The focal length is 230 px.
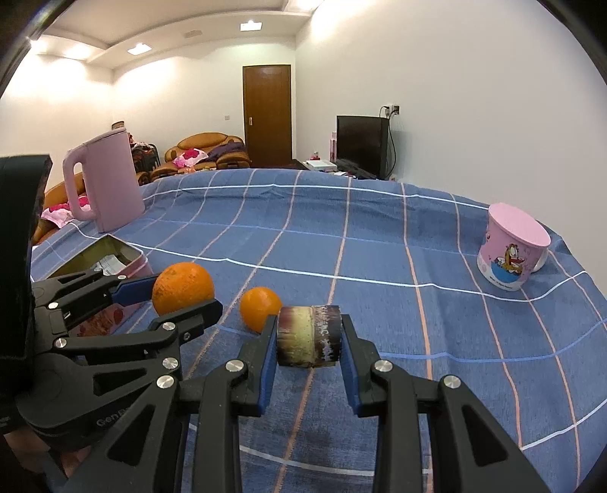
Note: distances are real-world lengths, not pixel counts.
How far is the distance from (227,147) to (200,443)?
3729 millimetres

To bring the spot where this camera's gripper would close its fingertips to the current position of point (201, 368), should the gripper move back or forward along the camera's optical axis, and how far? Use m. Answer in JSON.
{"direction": "forward", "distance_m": 0.024}

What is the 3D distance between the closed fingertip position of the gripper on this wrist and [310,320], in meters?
0.025

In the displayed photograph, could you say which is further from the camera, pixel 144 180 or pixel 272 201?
pixel 144 180

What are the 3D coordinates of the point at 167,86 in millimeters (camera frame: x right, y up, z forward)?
(-2459, 3097, 2695)

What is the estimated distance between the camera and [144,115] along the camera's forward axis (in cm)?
282.9

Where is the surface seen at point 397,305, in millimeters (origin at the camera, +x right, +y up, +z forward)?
(87, -42, 207)

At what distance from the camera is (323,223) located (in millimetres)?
342

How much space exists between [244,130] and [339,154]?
2615mm

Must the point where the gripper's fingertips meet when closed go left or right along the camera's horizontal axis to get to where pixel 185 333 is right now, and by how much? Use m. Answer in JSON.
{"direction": "left", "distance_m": 0.066}

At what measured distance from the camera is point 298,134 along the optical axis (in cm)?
381.0

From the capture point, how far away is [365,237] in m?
0.317

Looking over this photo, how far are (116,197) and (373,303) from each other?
0.521m

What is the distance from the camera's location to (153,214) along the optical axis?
16.32 inches

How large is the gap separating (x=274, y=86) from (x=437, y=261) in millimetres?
4468

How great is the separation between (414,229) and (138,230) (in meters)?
0.481

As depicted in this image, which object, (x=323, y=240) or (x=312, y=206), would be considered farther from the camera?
(x=312, y=206)

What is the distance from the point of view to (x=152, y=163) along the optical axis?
309.6 cm

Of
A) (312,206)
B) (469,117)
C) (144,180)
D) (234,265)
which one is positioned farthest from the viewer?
(144,180)

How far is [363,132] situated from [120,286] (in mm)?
1774

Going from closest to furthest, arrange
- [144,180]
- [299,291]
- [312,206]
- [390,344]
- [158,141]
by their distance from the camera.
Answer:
1. [390,344]
2. [299,291]
3. [312,206]
4. [144,180]
5. [158,141]

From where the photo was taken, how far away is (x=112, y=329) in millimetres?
168

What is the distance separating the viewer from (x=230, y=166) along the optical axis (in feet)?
9.786

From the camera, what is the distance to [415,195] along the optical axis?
1.066 feet

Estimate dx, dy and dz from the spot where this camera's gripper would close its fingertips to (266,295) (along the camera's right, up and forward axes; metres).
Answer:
(-0.033, 0.009, 0.054)

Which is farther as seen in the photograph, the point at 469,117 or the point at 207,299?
the point at 469,117

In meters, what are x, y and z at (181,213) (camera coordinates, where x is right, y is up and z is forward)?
(-0.239, 0.092, 0.398)
